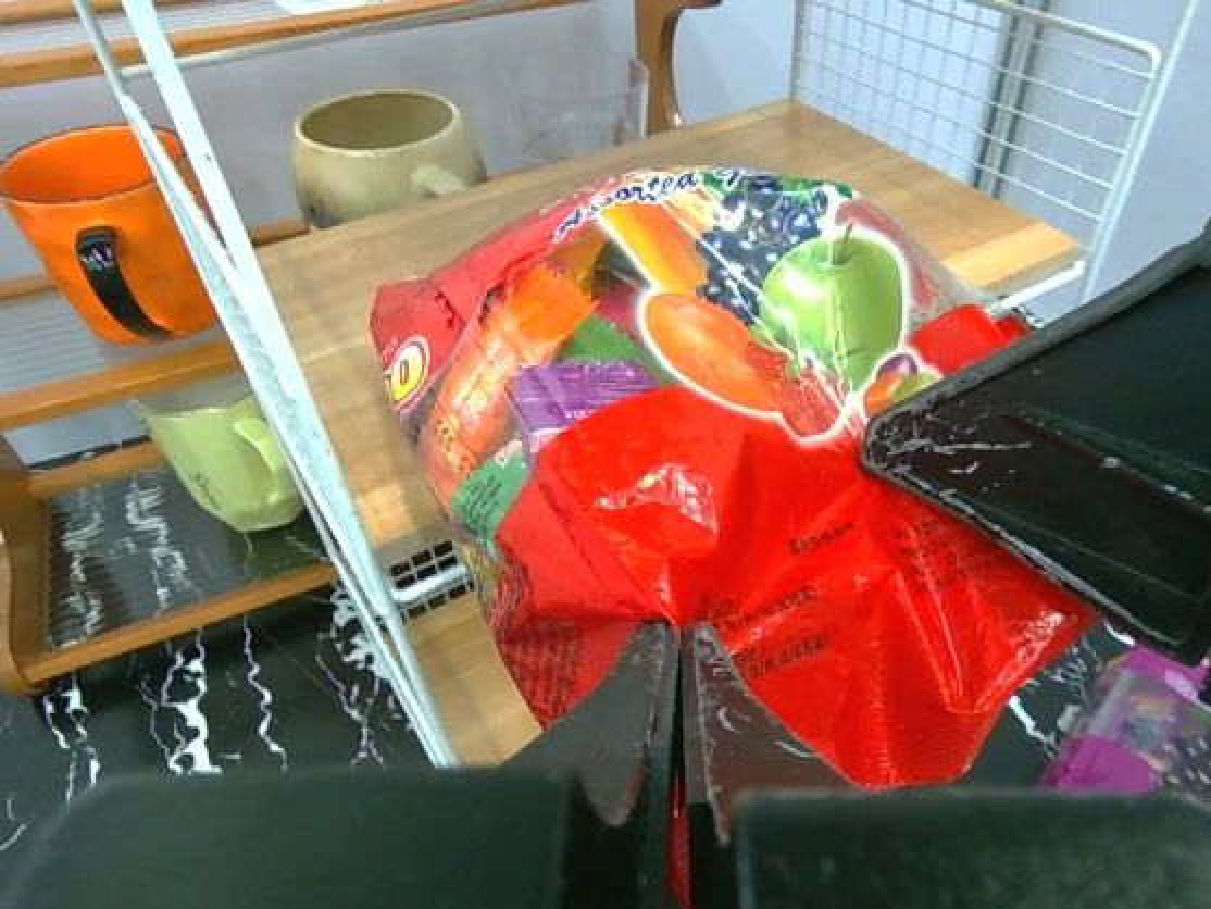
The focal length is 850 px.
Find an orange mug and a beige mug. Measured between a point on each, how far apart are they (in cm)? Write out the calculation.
Orange mug: pixel (94, 172), depth ~ 43.4 cm
Beige mug: pixel (370, 168), depth ~ 41.9 cm
Difference in the image plane ~ 15.0 cm
Depth difference = 43.4 - 41.9 = 1.5 cm
Total distance = sqrt(difference in the image plane**2 + depth difference**2) = sqrt(15.0**2 + 1.5**2) = 15.1 cm
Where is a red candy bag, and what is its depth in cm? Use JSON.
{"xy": [703, 499], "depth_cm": 15.0}
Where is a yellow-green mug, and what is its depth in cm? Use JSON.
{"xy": [209, 429], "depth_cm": 47.0}
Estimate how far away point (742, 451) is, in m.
0.160
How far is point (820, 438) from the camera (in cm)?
17.9
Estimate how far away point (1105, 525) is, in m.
0.149
